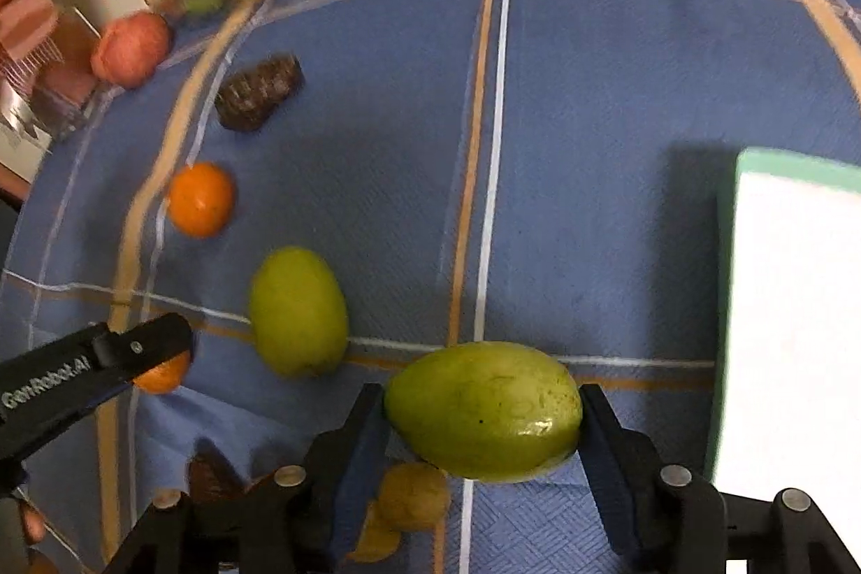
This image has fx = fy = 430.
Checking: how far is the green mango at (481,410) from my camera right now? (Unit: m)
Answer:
0.095 meters
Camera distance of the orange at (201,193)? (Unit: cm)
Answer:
17.2 centimeters
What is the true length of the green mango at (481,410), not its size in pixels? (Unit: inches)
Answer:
1.9 inches
